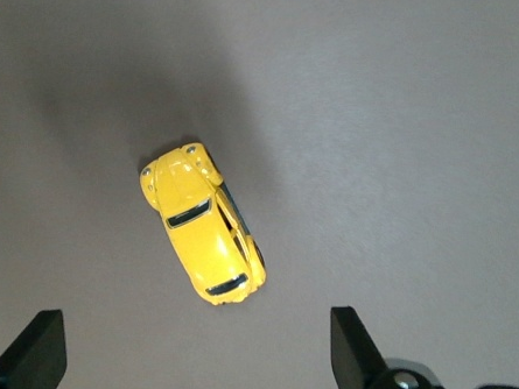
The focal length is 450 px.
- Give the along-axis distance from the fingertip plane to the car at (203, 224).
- 3.8 in
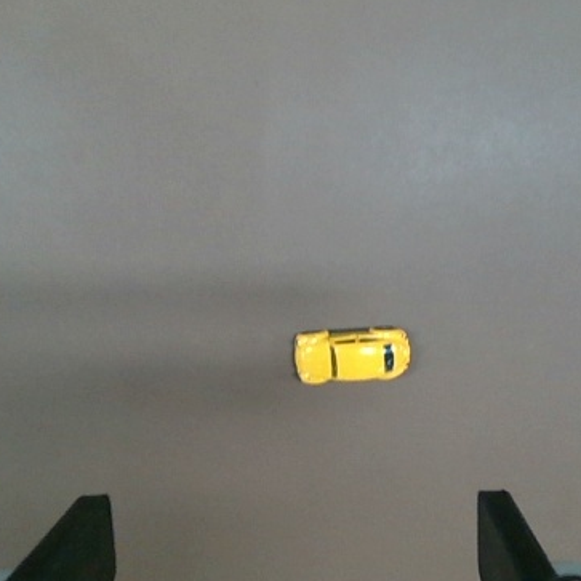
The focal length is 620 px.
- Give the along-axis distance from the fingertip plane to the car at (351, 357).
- 15.0 in
